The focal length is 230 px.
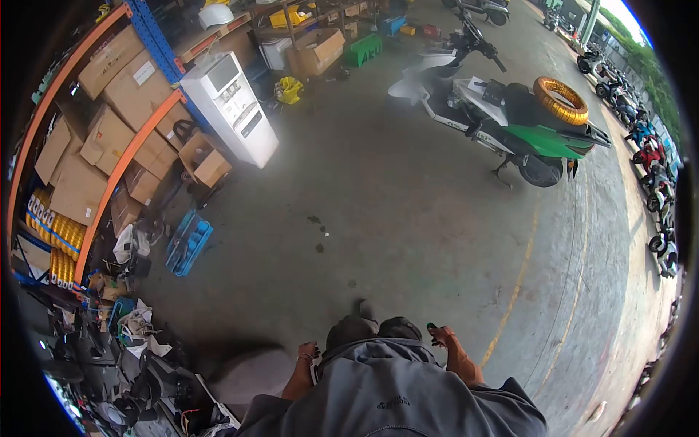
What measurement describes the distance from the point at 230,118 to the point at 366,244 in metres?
1.33

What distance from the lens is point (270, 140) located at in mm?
1761

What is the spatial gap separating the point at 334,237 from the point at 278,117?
1539 millimetres

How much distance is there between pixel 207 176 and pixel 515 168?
2.75 m

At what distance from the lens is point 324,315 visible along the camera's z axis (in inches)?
54.98

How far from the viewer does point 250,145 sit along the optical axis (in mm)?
1583

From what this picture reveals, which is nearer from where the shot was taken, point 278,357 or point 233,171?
point 278,357

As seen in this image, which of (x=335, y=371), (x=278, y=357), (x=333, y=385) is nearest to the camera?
(x=333, y=385)

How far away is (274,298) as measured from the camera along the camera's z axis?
1495mm

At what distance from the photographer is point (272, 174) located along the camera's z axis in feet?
6.05

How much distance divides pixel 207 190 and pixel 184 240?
56.7cm

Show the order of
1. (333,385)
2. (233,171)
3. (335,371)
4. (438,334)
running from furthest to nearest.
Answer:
(233,171) → (438,334) → (335,371) → (333,385)

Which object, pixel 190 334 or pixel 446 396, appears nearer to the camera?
pixel 446 396

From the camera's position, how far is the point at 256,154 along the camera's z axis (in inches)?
66.73

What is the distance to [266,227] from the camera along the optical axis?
1.70m

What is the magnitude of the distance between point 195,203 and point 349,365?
6.741 feet

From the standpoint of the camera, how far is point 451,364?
17.96 inches

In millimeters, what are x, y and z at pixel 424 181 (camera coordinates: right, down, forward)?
(580, -278, 1684)

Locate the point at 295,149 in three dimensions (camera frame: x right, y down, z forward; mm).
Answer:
(-493, -610, 1932)

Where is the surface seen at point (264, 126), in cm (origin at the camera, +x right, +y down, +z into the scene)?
(-68.7, -73.0, 160.8)

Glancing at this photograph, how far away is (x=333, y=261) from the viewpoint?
60.10 inches

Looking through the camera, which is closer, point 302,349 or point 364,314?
point 302,349

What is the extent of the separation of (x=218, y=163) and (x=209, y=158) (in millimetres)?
96
